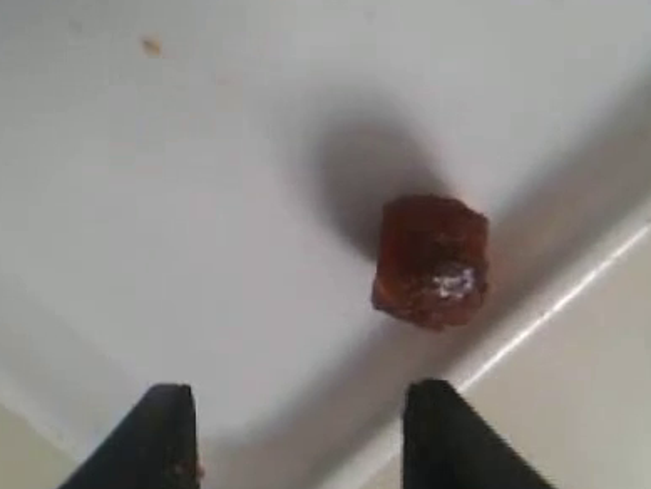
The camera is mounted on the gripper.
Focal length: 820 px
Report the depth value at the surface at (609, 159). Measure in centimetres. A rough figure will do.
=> 16
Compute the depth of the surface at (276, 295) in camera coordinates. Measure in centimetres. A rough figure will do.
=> 17
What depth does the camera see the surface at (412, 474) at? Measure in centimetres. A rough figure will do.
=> 11
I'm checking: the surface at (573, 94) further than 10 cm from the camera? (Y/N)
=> Y
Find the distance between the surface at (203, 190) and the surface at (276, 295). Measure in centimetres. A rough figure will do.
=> 3
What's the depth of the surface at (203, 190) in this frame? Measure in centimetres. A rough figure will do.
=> 16
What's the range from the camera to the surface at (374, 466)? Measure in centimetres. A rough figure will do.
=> 19
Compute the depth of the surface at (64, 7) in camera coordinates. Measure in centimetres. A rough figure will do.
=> 15
